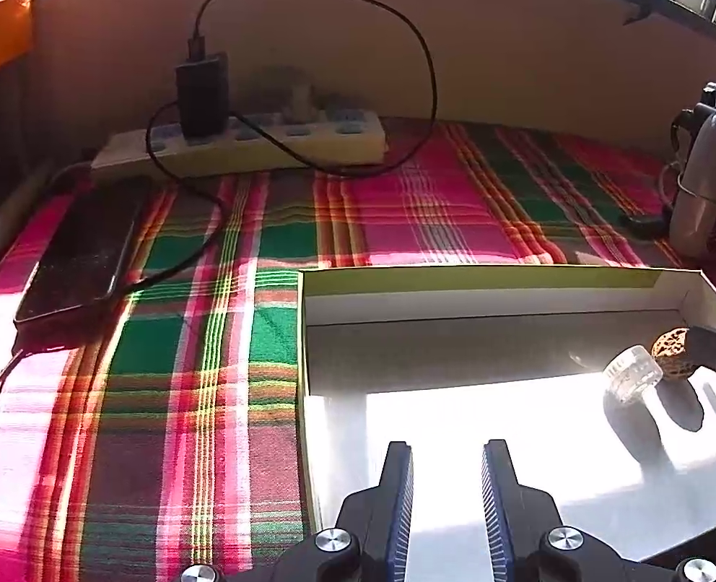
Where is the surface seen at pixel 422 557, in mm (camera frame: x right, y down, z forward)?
(20, 95, 137)

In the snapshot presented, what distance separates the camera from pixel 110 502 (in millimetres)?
150

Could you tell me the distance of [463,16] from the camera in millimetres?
391

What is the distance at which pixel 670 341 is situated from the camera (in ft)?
0.63

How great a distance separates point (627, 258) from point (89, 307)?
14.15 inches

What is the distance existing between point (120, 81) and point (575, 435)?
0.51 metres

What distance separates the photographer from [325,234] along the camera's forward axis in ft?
0.93

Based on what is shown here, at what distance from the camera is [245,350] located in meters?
0.21

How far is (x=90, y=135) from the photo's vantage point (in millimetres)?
412

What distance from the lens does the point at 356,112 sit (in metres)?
0.40

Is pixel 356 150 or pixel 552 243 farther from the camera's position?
pixel 356 150

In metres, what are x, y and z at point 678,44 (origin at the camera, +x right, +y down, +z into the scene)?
(0.376, -0.332, 0.390)

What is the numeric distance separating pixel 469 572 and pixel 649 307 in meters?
0.20

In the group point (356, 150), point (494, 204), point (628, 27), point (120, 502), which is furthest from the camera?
point (628, 27)

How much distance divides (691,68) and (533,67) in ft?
0.78

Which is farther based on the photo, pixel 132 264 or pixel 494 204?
pixel 494 204

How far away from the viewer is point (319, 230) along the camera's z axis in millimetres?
288

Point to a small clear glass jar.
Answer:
(633,372)
